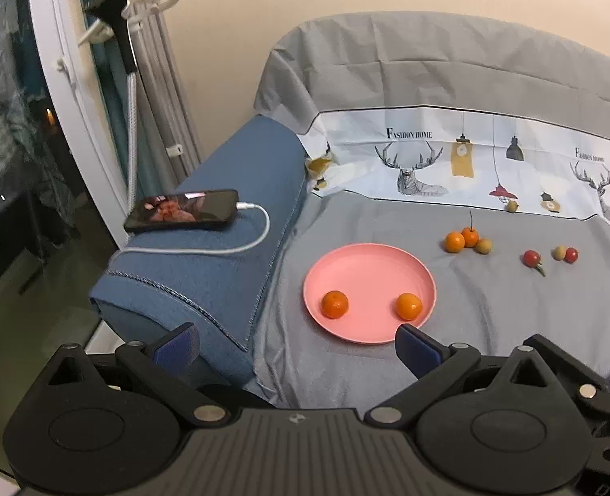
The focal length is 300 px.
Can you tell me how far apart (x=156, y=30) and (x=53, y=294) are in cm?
141.1

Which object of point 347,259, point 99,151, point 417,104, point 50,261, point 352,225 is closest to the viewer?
point 347,259

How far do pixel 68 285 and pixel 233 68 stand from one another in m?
1.345

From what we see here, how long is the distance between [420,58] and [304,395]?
0.782 meters

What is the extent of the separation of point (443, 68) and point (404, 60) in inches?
4.11

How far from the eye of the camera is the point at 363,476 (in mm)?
41

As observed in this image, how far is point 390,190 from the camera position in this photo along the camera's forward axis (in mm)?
692

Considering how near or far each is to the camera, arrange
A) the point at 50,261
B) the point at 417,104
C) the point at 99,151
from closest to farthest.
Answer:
the point at 417,104, the point at 99,151, the point at 50,261

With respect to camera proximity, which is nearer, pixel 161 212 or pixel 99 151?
pixel 161 212

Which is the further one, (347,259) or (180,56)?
(180,56)

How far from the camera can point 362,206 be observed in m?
0.648

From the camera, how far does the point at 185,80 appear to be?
0.944 metres

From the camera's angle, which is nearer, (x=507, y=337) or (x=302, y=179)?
(x=507, y=337)

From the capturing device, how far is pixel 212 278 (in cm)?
33.7

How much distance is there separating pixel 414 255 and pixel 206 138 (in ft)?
3.077

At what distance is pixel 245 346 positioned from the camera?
360 mm

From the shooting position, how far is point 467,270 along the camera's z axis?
47.1cm

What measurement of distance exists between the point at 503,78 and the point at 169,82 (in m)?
1.065

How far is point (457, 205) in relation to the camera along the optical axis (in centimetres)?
62.3

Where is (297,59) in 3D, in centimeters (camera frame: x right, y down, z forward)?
(-1.7, -50.0, 68.6)

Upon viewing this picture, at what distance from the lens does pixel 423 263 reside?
50.6 centimetres

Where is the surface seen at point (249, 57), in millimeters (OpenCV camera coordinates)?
(-185, -642, 855)

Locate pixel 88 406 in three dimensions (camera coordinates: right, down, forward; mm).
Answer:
(-52, 38, 50)
